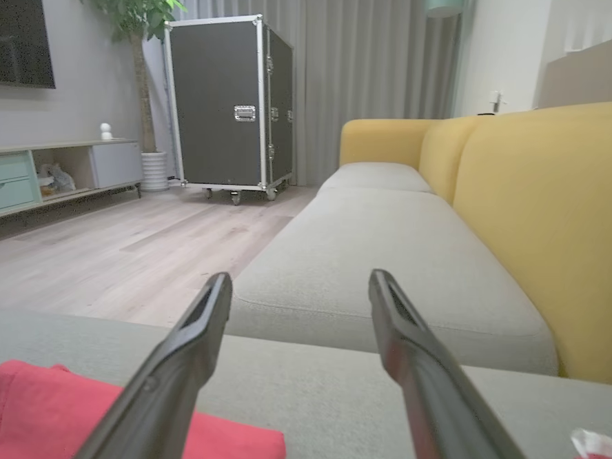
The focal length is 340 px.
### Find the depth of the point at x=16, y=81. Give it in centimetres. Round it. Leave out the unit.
209

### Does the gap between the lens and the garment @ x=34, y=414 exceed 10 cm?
Yep.

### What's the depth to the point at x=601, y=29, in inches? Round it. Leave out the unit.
52

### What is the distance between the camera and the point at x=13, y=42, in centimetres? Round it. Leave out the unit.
206

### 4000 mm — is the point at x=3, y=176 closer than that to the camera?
Yep.

